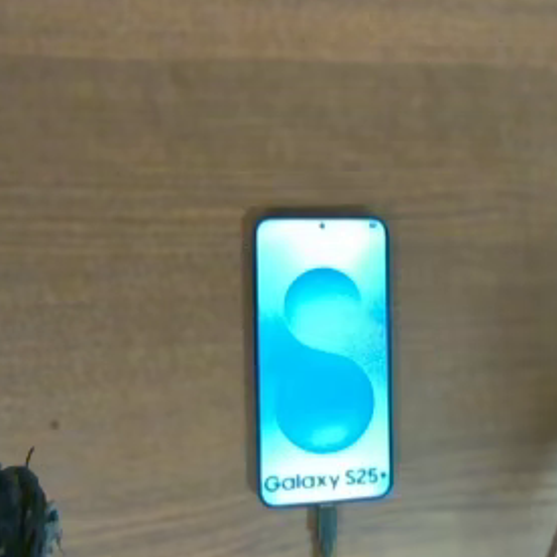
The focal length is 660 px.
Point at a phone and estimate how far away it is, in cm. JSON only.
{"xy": [321, 315], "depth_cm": 36.2}
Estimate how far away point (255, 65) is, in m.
0.365
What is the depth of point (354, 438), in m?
0.366
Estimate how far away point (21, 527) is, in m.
0.086
